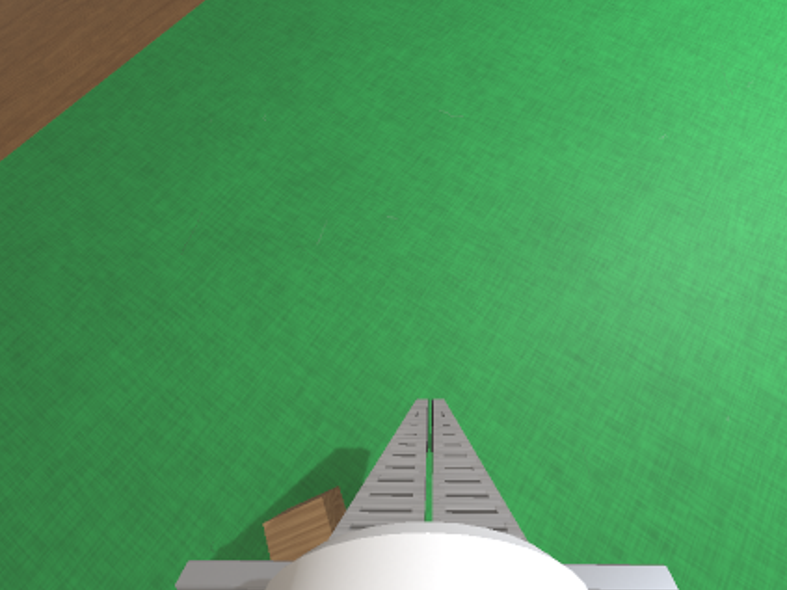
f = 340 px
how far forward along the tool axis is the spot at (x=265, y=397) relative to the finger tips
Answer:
28 mm
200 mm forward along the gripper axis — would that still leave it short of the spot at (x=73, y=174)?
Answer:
No
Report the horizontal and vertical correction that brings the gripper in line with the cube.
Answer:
Left by 50 mm and down by 39 mm
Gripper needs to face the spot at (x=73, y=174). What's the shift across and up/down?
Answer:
Left by 235 mm and up by 68 mm
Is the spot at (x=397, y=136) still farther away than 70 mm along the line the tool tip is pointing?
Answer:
Yes
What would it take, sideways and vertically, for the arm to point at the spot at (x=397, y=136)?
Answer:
Left by 23 mm and up by 89 mm
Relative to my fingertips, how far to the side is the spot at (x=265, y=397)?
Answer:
Left by 85 mm
